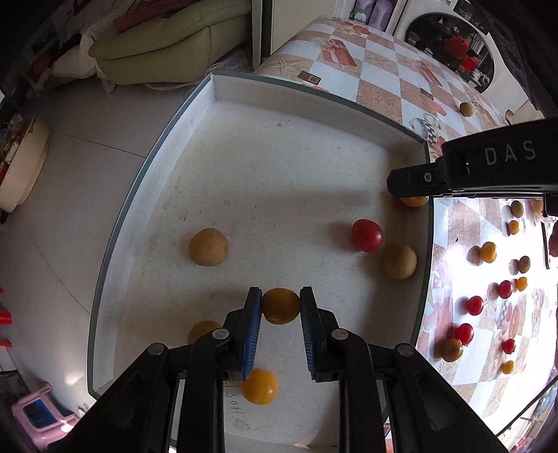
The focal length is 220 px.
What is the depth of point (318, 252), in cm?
15.0
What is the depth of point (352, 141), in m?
0.179
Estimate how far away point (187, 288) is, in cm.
13.7
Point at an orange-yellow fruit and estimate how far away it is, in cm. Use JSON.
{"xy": [260, 389], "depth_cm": 10.7}
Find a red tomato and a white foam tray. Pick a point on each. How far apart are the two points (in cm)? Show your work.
Red tomato: pixel (367, 233), depth ≈ 13.8 cm
White foam tray: pixel (278, 164), depth ≈ 16.5 cm
Gap across the image ≈ 8.2 cm
Depth gap = 16.5 - 13.8 = 2.7 cm
Straight-line distance = √(gap across the image² + depth gap²) = √(8.2² + 2.7²) = 8.6 cm
